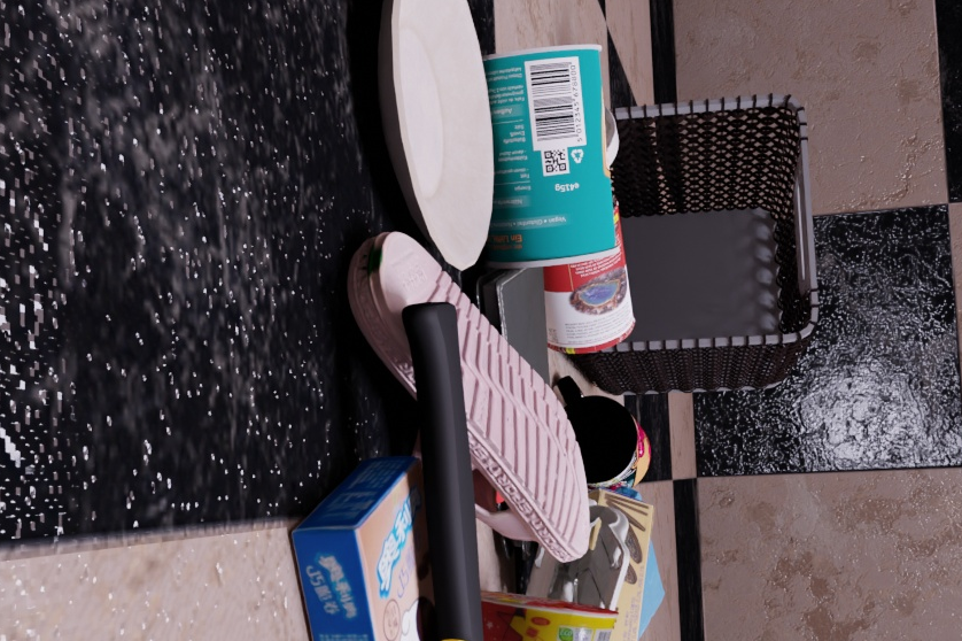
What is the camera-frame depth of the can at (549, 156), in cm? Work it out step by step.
Edge pixels: (537, 48), (549, 265)
Physical span parallel to the image plane ≈ 15.7 cm
Span in pixels = √((549 - 537)² + (265 - 48)²) = 217 px
Focal length ≈ 1050 px
Distance = focal length × physical span / span in pixels = 1050 × 15.7 / 217 = 76.0 cm
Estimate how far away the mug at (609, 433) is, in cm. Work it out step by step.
Edge pixels: (569, 376), (607, 488)
Physical span parallel to the image plane ≈ 11.4 cm
Span in pixels = √((607 - 569)² + (488 - 376)²) = 118 px
Distance = focal length × physical span / span in pixels = 1050 × 11.4 / 118 = 101.4 cm
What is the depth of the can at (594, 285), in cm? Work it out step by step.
Edge pixels: (614, 201), (632, 330)
Physical span parallel to the image plane ≈ 11.3 cm
Span in pixels = √((632 - 614)² + (330 - 201)²) = 130 px
Distance = focal length × physical span / span in pixels = 1050 × 11.3 / 130 = 91.3 cm
